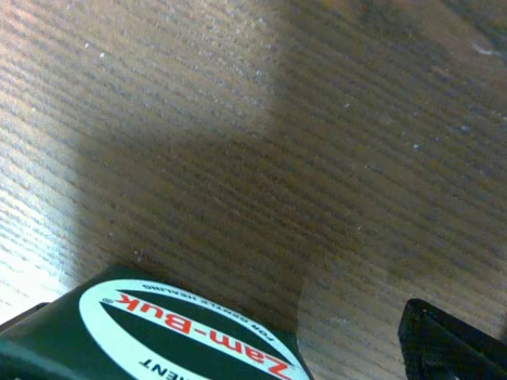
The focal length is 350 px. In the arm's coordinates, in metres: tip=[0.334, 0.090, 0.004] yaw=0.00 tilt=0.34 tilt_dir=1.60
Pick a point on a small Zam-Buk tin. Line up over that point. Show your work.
Small Zam-Buk tin: pixel (179, 336)
Spot straight below the gripper: (220, 320)
Error right in the image ≈ -0.009 m
Error up in the image ≈ 0.004 m
Image right, in the arm's axes = (cos(yaw), sin(yaw)) = (cos(0.00), sin(0.00)) = (1.000, 0.000)
Image up, in the arm's axes = (-sin(yaw), cos(yaw)) = (0.000, 1.000)
Move = error right × image right + error up × image up = -0.009 × (1.000, 0.000) + 0.004 × (0.000, 1.000) = (-0.009, 0.004) m
New position = tip + move = (0.334, 0.090) + (-0.009, 0.004) = (0.325, 0.094) m
Length of the move = √((-0.009)² + 0.004²) = 0.010 m
Lined up before the move (within 0.02 m)? 0.010 < 0.02, so yes
